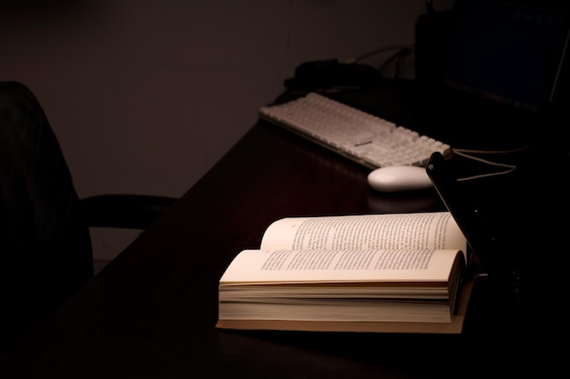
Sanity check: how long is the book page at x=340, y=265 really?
Roughly 0.7 feet.
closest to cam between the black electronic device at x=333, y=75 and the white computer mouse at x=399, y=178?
The white computer mouse.
